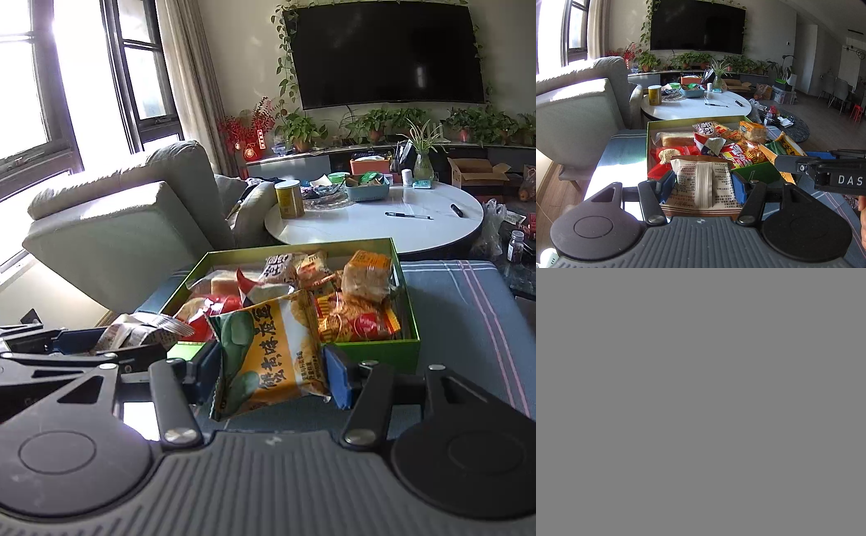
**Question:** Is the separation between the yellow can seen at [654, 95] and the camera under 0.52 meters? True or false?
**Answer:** False.

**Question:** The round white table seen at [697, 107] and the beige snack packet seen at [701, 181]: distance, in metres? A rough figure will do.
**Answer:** I get 0.81 meters.

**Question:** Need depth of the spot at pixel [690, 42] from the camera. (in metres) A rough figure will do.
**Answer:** Looks like 2.12 meters.

